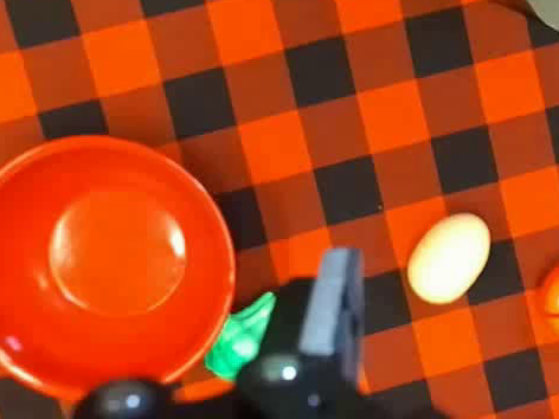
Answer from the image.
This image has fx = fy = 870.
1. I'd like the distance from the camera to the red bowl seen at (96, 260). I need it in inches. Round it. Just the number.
24
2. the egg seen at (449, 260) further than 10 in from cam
Yes.
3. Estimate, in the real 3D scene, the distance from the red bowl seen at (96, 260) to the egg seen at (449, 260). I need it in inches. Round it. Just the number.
9
